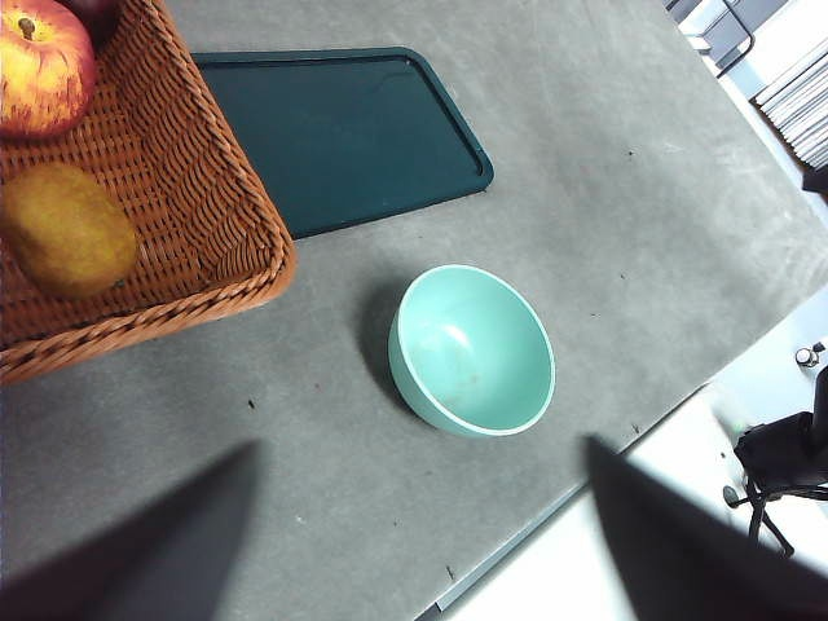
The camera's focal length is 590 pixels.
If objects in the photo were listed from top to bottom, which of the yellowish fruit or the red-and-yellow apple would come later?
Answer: the yellowish fruit
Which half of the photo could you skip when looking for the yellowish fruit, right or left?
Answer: right
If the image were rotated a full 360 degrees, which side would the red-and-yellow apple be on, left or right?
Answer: left
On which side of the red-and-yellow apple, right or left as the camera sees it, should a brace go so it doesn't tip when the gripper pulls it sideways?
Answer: right
